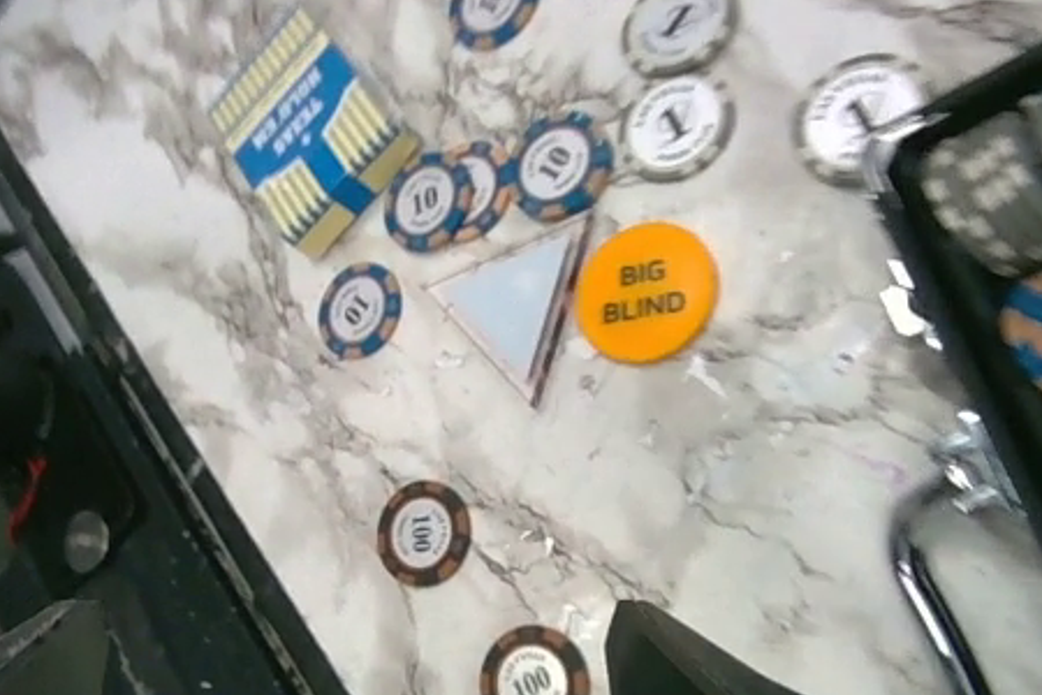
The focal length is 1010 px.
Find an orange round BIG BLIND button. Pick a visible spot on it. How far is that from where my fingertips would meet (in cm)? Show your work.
Where the fingertips would meet: at (359, 622), depth: about 14.9 cm
Orange round BIG BLIND button: at (644, 302), depth: about 34.0 cm
Ahead = object depth - fingertip depth = 34.0 - 14.9 = 19.1 cm
Right of the fingertips: about 9.0 cm
Down from the fingertips: about -8.4 cm
Total distance = sqrt(ahead^2 + right^2 + down^2) = sqrt(19.1^2 + 9.0^2 + (-8.4)^2) = 22.7 cm
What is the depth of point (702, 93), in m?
0.34
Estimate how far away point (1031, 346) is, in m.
0.24
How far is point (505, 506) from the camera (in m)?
0.36
